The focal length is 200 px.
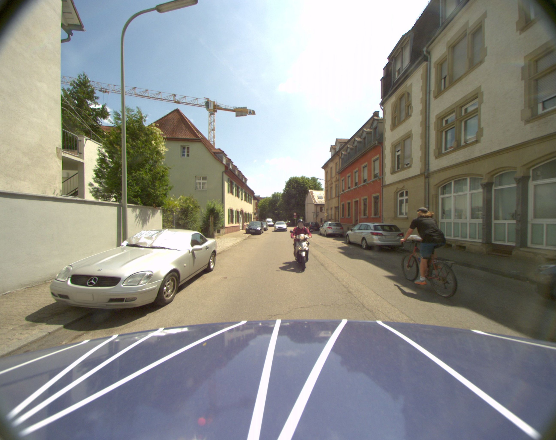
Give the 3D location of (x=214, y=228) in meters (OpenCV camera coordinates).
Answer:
(-5.54, 0.50, 16.65)

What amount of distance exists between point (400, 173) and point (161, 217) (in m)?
14.8

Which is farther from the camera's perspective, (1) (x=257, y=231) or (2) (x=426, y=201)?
(1) (x=257, y=231)

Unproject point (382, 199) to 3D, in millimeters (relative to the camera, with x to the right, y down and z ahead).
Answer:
(8533, -1877, 16150)

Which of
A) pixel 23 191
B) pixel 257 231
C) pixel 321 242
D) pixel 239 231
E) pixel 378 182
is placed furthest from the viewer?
pixel 239 231

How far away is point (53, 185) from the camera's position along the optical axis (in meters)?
7.10

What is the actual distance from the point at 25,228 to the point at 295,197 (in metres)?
52.0

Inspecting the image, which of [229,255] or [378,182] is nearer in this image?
[229,255]

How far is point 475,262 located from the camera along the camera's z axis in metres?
7.74

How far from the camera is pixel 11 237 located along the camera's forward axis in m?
3.85

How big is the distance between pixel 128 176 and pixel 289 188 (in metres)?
52.1

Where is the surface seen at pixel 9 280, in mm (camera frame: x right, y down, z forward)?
(-5287, 1151, 3833)

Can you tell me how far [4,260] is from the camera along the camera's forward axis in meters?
3.76

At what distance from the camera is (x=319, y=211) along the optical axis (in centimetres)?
4747

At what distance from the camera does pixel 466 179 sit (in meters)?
9.11

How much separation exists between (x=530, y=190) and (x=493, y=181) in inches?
49.7

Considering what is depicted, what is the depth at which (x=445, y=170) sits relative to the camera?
33.0 feet

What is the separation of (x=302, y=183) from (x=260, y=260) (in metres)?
49.3

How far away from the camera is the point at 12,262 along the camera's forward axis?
152 inches

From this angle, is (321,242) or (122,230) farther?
(321,242)

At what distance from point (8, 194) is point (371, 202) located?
2085cm

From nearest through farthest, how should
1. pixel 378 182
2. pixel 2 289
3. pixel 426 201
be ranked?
pixel 2 289, pixel 426 201, pixel 378 182

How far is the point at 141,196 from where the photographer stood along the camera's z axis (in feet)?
24.4
